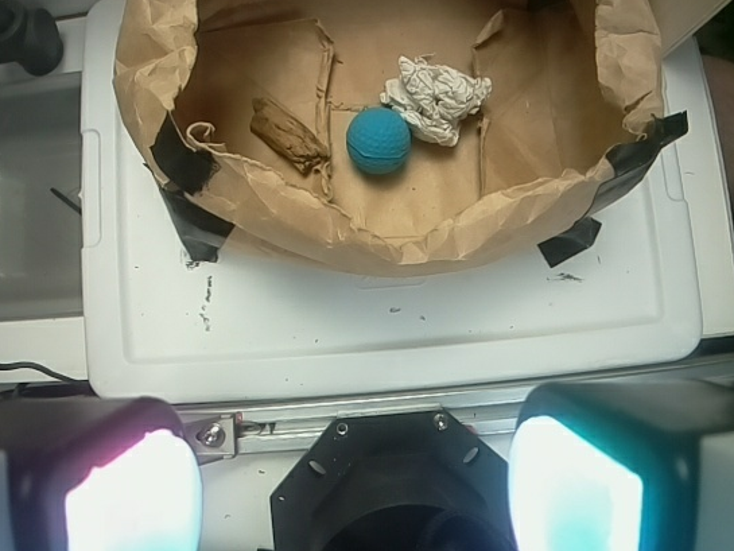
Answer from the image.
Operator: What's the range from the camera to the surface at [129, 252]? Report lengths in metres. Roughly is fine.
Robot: 0.29 m.
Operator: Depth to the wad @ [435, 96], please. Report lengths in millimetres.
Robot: 273 mm.
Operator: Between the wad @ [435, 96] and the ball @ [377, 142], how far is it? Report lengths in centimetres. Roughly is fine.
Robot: 5 cm.
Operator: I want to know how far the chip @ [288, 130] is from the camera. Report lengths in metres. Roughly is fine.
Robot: 0.28 m.
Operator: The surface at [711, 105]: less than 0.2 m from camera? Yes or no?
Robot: No.
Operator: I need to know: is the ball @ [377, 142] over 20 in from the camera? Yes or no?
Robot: No.
